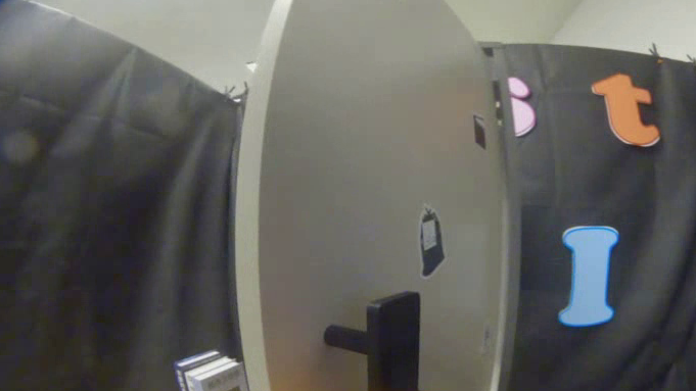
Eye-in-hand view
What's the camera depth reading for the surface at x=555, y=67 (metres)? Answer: About 0.366 m.
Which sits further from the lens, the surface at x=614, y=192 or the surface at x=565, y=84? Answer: The surface at x=565, y=84, I'd say.
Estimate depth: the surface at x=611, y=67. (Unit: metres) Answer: About 0.332 m.
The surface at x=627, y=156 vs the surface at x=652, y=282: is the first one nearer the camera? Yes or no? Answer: No.
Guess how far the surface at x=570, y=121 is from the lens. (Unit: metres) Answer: Looks like 0.347 m.
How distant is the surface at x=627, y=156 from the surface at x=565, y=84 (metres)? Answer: It's about 0.136 m.
